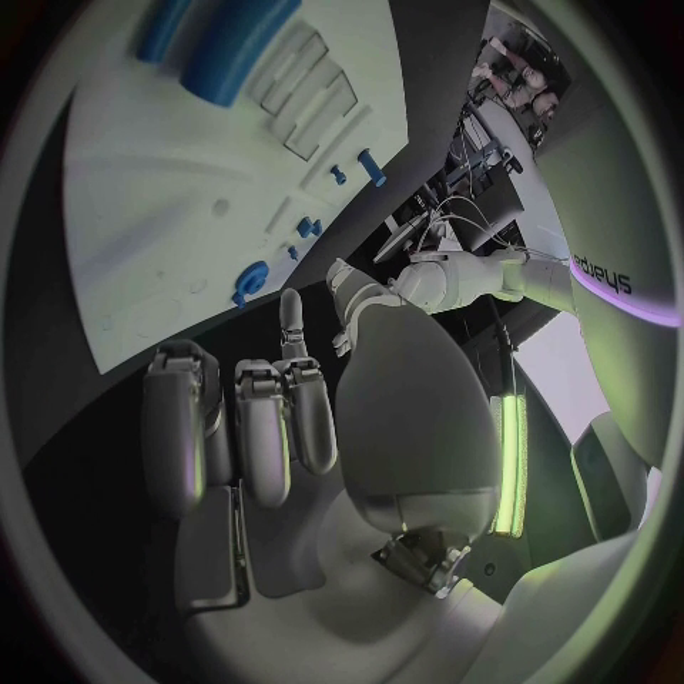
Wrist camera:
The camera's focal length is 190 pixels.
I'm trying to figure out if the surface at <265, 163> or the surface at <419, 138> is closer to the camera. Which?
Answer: the surface at <265, 163>
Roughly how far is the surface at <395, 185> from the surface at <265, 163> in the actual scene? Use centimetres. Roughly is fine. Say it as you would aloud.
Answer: forty centimetres
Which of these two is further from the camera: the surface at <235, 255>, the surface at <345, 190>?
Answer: the surface at <345, 190>
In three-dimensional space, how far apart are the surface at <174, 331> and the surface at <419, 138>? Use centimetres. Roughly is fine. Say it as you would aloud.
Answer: fifty centimetres
